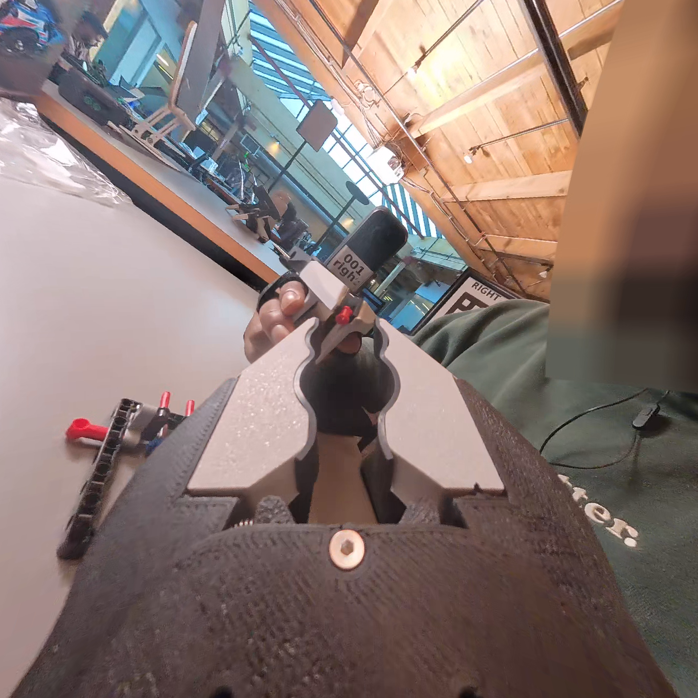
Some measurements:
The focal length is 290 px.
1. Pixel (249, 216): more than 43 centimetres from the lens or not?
Yep
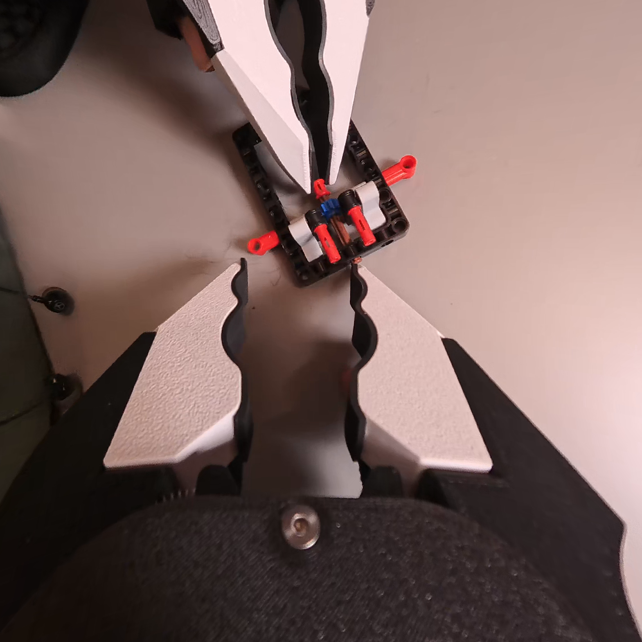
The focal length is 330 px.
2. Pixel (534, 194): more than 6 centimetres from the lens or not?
Yep
